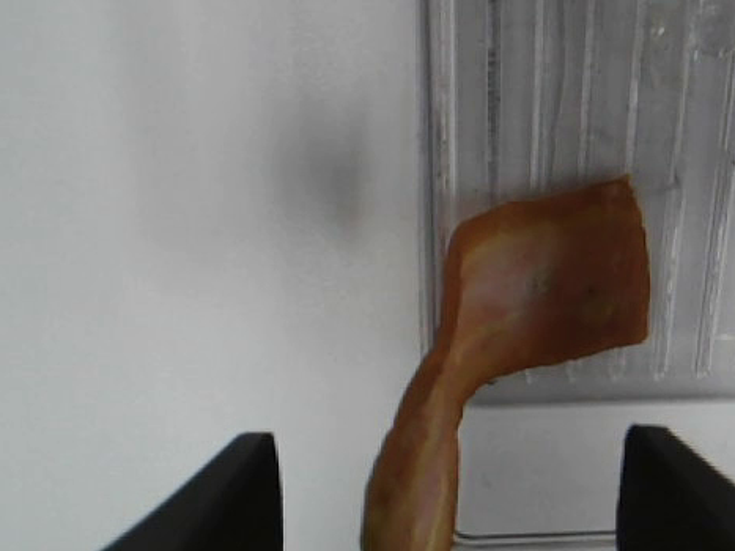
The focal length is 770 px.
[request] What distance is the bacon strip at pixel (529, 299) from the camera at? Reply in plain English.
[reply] Its depth is about 18.9 centimetres.
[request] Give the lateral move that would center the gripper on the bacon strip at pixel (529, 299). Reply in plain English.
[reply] Estimate: 2.1 centimetres to the right.
